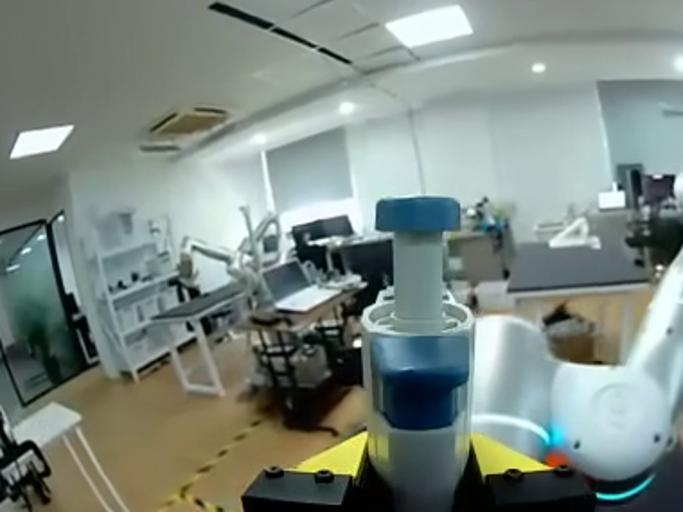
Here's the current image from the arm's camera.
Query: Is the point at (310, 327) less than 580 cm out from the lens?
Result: yes
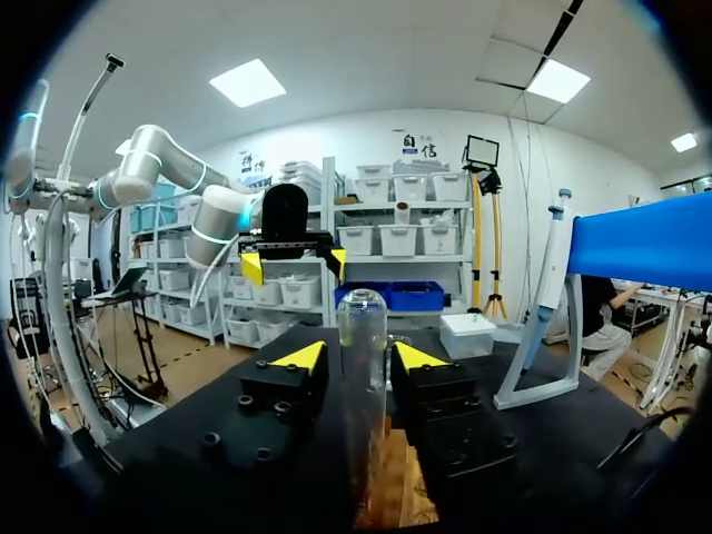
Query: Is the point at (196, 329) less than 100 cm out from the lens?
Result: no
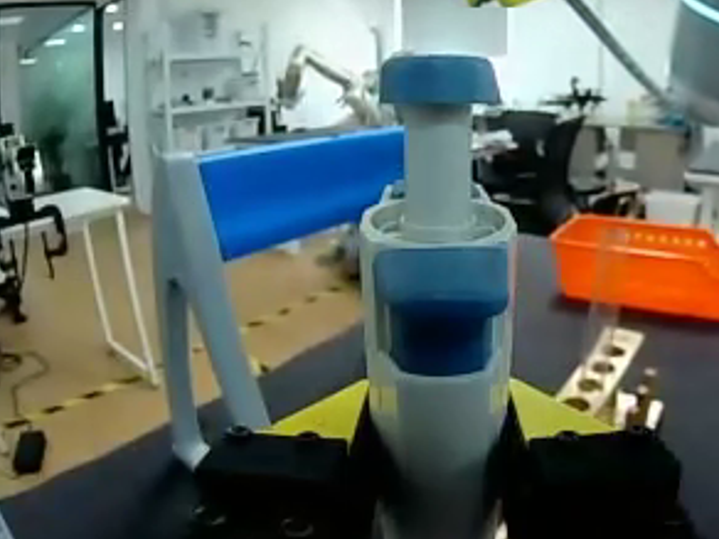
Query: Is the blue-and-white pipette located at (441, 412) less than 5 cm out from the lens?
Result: no
